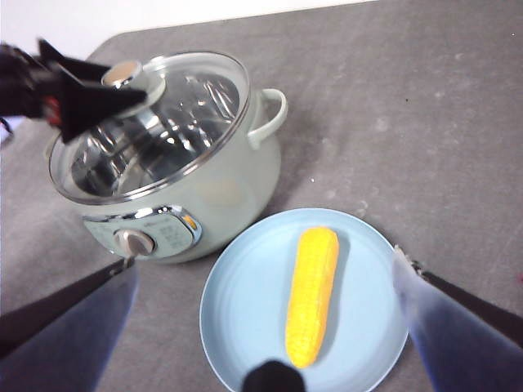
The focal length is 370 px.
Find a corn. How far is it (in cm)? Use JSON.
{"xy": [312, 296], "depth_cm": 32.8}
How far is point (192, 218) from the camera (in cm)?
36.2
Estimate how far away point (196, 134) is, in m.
0.508
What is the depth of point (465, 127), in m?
0.445
